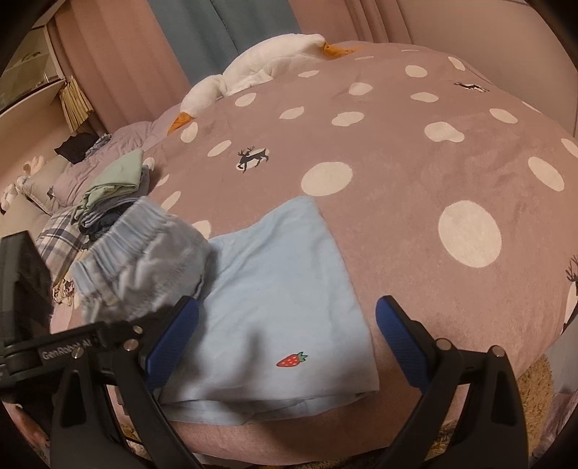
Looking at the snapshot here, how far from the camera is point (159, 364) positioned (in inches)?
2.46

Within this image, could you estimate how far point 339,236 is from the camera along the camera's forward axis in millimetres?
201

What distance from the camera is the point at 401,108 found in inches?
13.19

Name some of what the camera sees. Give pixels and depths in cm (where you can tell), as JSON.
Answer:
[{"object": "white plush goose", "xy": [260, 68], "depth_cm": 63.0}, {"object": "small red strawberry", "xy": [292, 359], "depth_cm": 13.4}, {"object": "lifted waistband", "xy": [121, 241]}]

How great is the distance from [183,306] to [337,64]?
722 mm

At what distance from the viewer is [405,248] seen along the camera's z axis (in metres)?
0.17

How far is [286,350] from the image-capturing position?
14.1cm

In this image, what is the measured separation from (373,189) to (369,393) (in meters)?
0.20

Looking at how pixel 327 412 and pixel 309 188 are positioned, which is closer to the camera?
pixel 327 412

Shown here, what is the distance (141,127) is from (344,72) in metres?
1.27

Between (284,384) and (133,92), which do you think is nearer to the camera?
(284,384)

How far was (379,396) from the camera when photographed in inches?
4.08

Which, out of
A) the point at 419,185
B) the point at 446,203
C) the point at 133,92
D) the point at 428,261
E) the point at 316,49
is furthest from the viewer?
the point at 133,92

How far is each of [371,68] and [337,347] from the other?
0.68 m

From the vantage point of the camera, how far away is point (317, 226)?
200 mm

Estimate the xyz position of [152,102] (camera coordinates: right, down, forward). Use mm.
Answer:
(-958, -926, 1113)

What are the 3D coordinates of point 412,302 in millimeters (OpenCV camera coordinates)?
(88, 48, 137)

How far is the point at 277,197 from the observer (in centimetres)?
27.5
